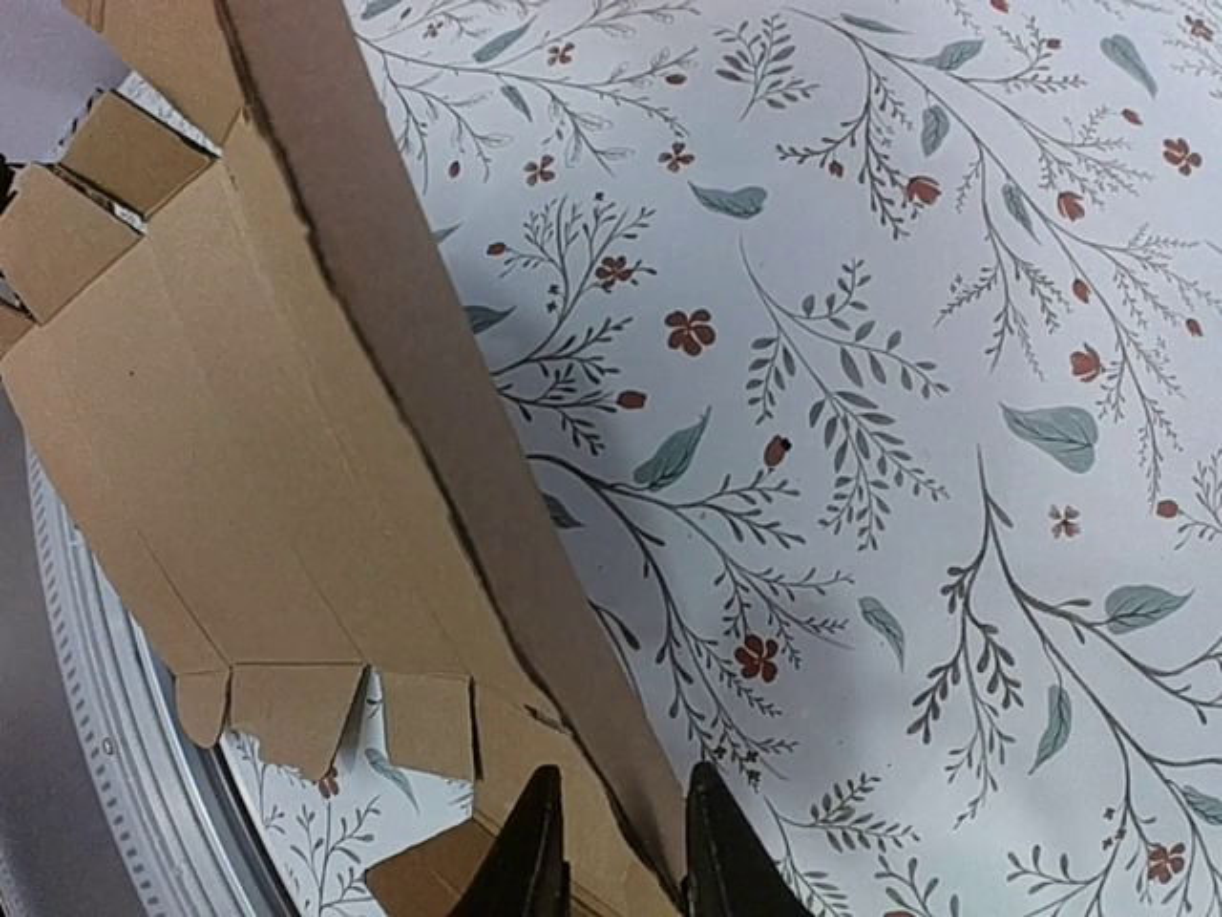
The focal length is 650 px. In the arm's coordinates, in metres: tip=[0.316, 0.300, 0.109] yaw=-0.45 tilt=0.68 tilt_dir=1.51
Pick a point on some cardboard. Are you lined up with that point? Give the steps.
Cardboard: pixel (252, 392)
Going straight down, the gripper lands at: (717, 685)
Gap right in the picture ≈ -0.115 m
Gap up in the picture ≈ 0.084 m
Picture right, in the arm's axes = (cos(yaw), sin(yaw)) = (cos(-0.45), sin(-0.45)) = (0.900, -0.435)
Picture up, in the arm's axes = (-sin(yaw), cos(yaw)) = (0.435, 0.900)
Move = gap right · picture right + gap up · picture up = -0.115 · (0.900, -0.435) + 0.084 · (0.435, 0.900) = (-0.067, 0.126) m
Target = tip + move = (0.316, 0.300) + (-0.067, 0.126) = (0.249, 0.426) m
Length of the move = √((-0.067)² + 0.126²) = 0.143 m
Lined up (within 0.02 m)? 0.143 ≥ 0.02, so no
